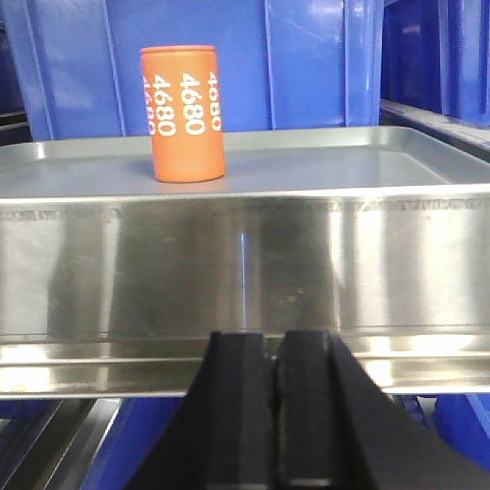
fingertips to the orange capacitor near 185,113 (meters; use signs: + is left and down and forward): (0.048, -0.026, 0.209)
